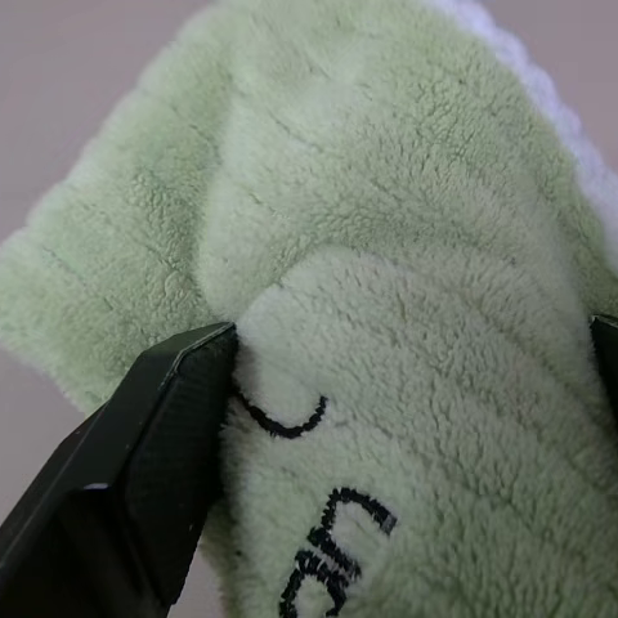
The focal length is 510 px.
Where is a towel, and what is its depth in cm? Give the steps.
Location: (385, 193)
Edges: (204, 550), (602, 160)
Apparent size = √((602 - 204)² + (550 - 160)²) = 557 px
Physical size ≈ 10.2 cm
Distance = focal length · physical size / apparent size = 510 · 10.2 / 557 = 9.3 cm
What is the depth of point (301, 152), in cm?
9.5
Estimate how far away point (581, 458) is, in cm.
7.5
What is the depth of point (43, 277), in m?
0.095
